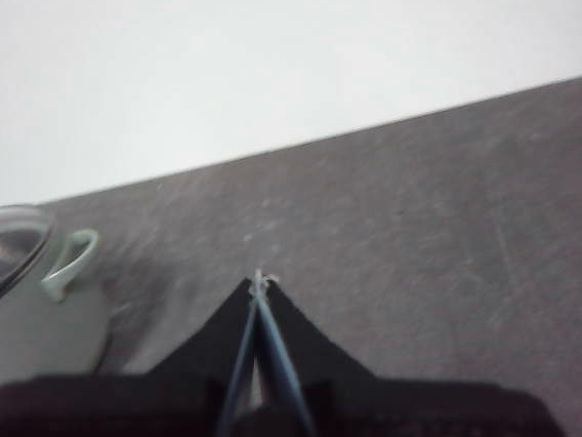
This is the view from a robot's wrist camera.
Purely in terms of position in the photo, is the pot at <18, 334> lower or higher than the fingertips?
In the photo, the pot at <18, 334> appears lower than the fingertips.
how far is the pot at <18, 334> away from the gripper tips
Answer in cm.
Distance from the fingertips to the pot at <18, 334>: 28.8 cm.
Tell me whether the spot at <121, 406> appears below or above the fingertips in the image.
In the image, the spot at <121, 406> is below the fingertips.
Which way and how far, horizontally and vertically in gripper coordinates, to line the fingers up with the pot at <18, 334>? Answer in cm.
It's 18.0 cm left and 14.7 cm down in the gripper's frame.
